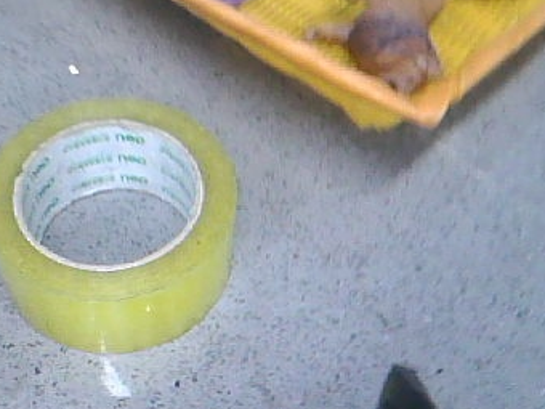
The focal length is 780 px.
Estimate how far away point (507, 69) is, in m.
0.44
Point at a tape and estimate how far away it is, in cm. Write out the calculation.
Pixel: (92, 148)
Edges: (110, 100), (110, 352)
Apparent size = 352 - 100 = 252 px
Actual size ≈ 11.7 cm
Depth = focal length · actual size / apparent size = 780 · 11.7 / 252 = 36.2 cm
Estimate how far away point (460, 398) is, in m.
0.34
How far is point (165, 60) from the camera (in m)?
0.45
